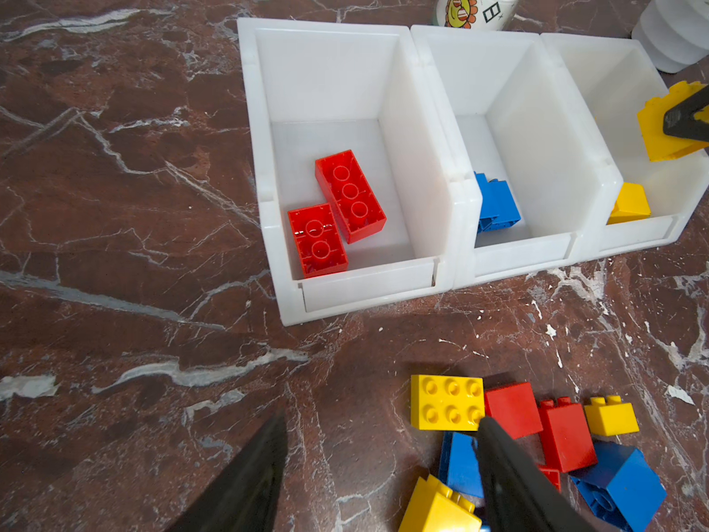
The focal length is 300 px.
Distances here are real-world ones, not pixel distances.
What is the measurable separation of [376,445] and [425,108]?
21.6 cm

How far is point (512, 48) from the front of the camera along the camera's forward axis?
0.24 metres

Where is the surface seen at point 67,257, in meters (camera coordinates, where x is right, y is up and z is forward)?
(-0.190, 0.005, 0.218)

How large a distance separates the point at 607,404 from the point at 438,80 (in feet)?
0.89

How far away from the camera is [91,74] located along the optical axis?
10.40 inches

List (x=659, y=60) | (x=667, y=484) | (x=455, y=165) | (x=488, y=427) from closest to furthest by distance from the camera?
(x=488, y=427), (x=455, y=165), (x=667, y=484), (x=659, y=60)

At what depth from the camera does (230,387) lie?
0.673 ft

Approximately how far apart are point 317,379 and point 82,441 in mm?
135

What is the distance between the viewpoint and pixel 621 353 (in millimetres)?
248

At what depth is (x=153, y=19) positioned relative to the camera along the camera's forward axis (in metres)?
0.29

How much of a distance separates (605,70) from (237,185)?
1.216 feet

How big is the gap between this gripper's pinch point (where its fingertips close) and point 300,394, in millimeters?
127

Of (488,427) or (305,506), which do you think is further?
(305,506)

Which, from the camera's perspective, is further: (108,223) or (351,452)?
(108,223)

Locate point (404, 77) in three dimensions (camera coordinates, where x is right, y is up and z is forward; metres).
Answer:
(0.037, 0.130, 0.217)

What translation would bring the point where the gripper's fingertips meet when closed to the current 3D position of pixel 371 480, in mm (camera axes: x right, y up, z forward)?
(4, -82, 104)

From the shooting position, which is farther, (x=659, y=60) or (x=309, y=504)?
(x=659, y=60)

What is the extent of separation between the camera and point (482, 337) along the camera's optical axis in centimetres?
23.7

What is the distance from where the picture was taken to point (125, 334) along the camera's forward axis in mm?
208

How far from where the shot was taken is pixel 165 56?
28.0cm

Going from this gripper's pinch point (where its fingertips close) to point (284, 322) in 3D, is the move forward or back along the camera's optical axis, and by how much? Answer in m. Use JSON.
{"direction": "forward", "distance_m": 0.097}

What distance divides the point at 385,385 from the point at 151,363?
0.15m

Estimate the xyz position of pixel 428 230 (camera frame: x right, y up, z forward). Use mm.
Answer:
(55, 24, 216)

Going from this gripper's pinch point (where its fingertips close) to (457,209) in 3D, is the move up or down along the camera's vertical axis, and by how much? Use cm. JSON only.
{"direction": "up", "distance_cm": 8.3}

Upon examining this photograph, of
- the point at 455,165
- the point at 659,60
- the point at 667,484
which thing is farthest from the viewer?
the point at 659,60

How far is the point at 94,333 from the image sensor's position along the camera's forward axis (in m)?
0.21

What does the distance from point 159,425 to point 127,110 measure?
0.746 ft
